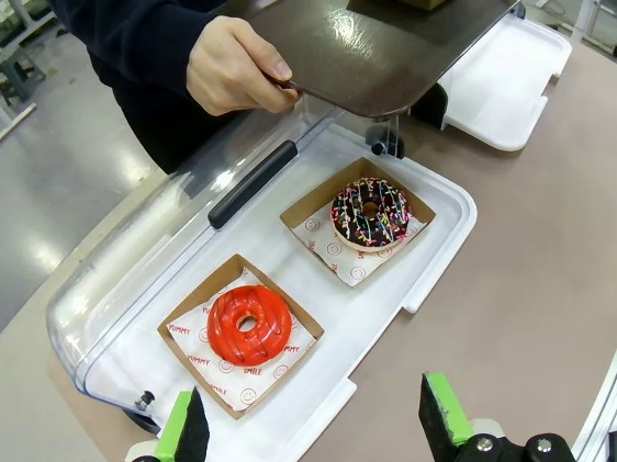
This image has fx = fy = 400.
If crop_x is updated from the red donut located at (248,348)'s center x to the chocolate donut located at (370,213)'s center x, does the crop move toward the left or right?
right

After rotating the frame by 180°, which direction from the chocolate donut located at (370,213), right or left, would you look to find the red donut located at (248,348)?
right

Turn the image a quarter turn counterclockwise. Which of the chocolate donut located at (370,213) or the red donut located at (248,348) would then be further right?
the red donut

